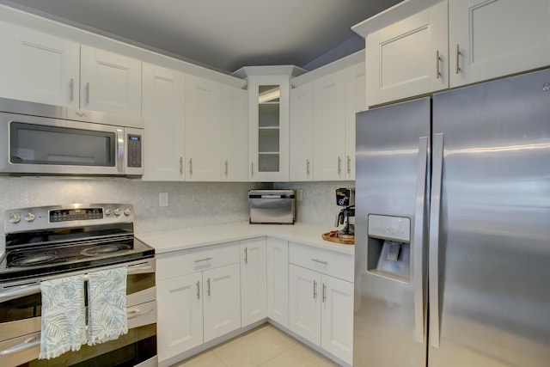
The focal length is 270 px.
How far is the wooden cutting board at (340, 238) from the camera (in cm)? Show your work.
Edges: (322, 234), (354, 240)
Actual size ≈ 23.5 cm
Size in pixels = sqrt((354 - 322)^2 + (240 - 234)^2) = 33 px
Distance = focal length * actual size / size in pixels = 270 * 23.5 / 33 = 192.3 cm
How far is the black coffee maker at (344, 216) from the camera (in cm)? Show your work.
Edges: (345, 187), (345, 238)
Actual size ≈ 37.7 cm
Size in pixels = 238 - 187 = 51 px
Distance = focal length * actual size / size in pixels = 270 * 37.7 / 51 = 199.6 cm
